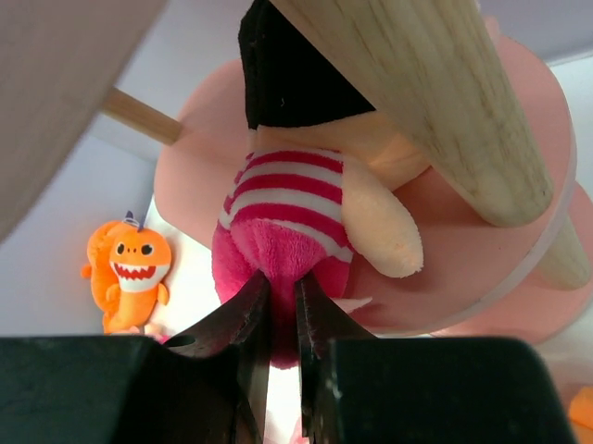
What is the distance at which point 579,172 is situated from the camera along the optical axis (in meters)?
0.301

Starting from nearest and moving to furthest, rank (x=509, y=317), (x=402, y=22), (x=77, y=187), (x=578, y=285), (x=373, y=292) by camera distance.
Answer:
(x=402, y=22) → (x=373, y=292) → (x=578, y=285) → (x=509, y=317) → (x=77, y=187)

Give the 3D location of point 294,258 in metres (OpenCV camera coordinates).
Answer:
(-0.001, 0.012, 0.131)

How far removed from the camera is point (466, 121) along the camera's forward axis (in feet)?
0.295

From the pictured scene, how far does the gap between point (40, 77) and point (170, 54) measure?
496mm

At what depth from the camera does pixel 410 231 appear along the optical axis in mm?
143

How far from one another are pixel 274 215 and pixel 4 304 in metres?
0.816

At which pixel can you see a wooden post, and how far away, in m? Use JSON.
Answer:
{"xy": [417, 102], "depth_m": 0.083}

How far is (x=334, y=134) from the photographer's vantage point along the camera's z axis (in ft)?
0.485

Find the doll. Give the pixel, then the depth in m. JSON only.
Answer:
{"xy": [289, 199], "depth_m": 0.140}

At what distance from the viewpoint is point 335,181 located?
14.4 cm

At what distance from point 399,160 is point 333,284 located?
5.9cm

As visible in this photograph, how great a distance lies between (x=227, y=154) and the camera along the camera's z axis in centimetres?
31.9

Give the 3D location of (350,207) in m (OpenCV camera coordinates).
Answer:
(0.020, -0.007, 0.141)

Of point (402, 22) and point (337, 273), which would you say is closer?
point (402, 22)

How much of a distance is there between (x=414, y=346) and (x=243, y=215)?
0.114m

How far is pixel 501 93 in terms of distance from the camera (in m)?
0.090

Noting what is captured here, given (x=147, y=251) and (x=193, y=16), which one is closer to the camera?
(x=193, y=16)

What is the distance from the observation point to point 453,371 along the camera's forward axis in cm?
3.2
